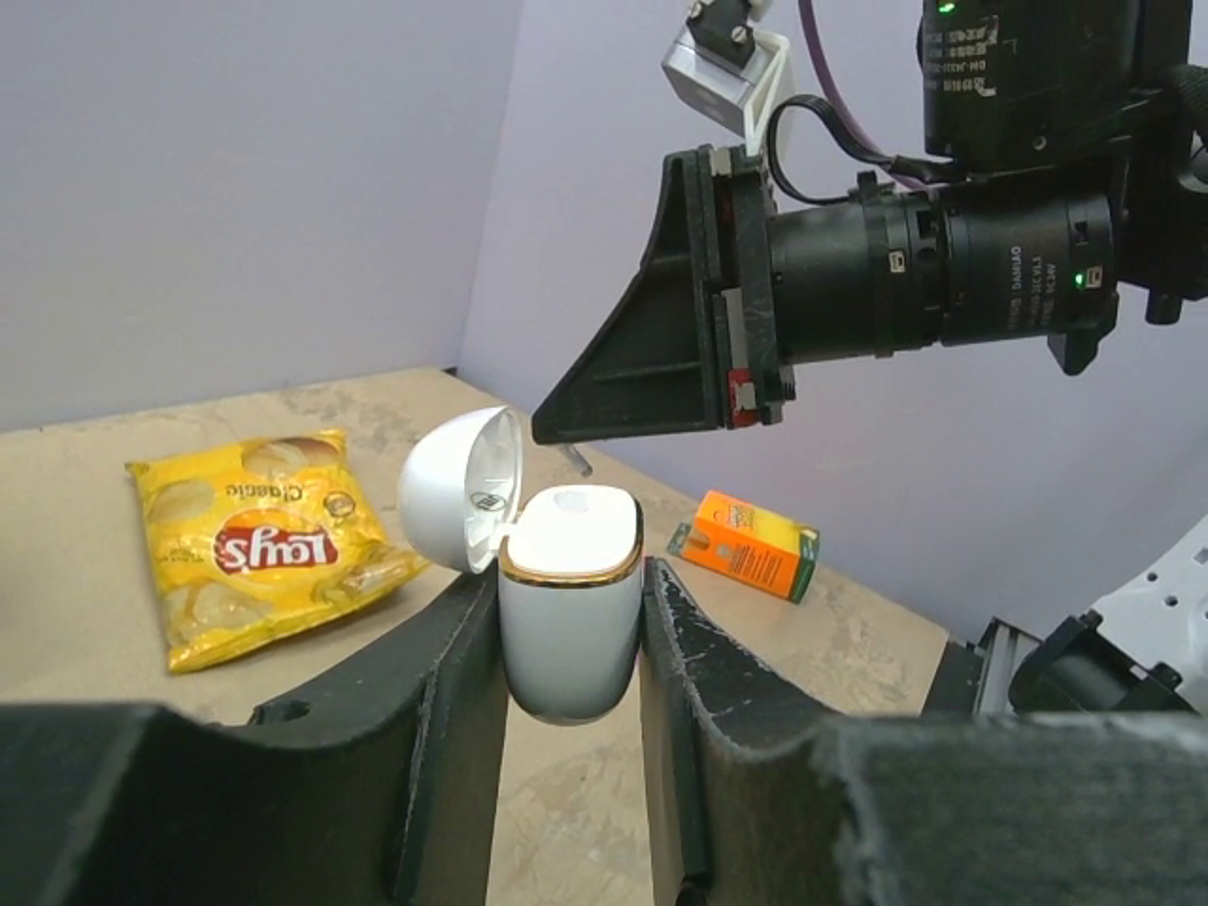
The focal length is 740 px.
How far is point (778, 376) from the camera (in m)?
0.250
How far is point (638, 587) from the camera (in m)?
0.118
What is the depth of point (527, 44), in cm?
86.8
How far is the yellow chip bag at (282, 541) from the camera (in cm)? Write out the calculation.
Actual size ≈ 15.8 cm
Opposite edges: (154, 568), (377, 522)
Apparent size = √((377 − 154)² + (568 − 522)²) = 228 px
Distance from the camera = focal length × actual size ÷ apparent size = 740 × 15.8 ÷ 228 = 51.3 cm
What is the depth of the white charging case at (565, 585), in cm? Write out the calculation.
Actual size ≈ 5.0 cm
Opposite edges: (453, 419), (630, 680)
Apparent size = √((630 − 453)² + (680 − 419)²) = 315 px
Distance from the camera = focal length × actual size ÷ apparent size = 740 × 5.0 ÷ 315 = 11.7 cm
